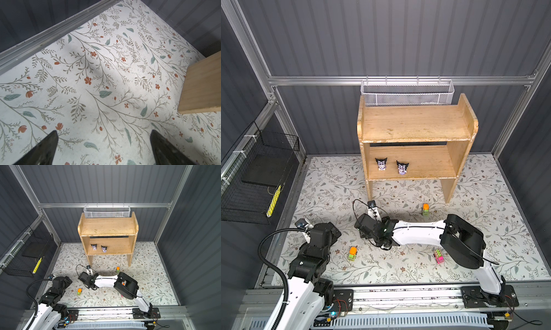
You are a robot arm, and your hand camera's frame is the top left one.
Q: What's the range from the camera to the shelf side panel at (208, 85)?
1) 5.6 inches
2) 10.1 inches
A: 2
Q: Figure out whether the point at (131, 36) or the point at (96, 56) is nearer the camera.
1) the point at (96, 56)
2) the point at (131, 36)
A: 1
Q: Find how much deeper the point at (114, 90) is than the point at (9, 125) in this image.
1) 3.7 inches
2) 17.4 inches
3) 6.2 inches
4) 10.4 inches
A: 1
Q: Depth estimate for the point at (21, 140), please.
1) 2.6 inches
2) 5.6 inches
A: 2
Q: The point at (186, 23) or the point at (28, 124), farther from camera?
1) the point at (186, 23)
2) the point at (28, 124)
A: 1
